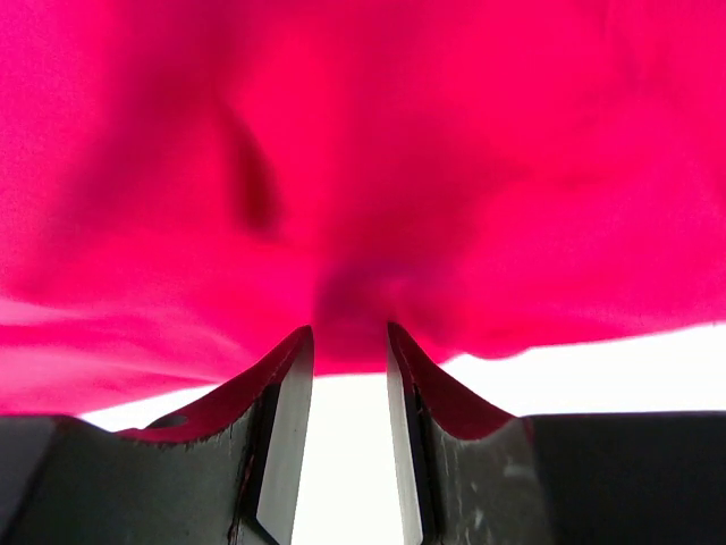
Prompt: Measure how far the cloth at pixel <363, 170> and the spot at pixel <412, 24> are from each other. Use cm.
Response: 3.5 centimeters

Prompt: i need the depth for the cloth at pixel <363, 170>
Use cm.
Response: 11.4 centimeters

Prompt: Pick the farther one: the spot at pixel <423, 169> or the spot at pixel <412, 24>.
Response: the spot at pixel <423, 169>

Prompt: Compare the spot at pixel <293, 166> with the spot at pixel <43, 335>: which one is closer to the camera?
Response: the spot at pixel <293, 166>

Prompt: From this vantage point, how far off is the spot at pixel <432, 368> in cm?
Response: 10.3 centimeters

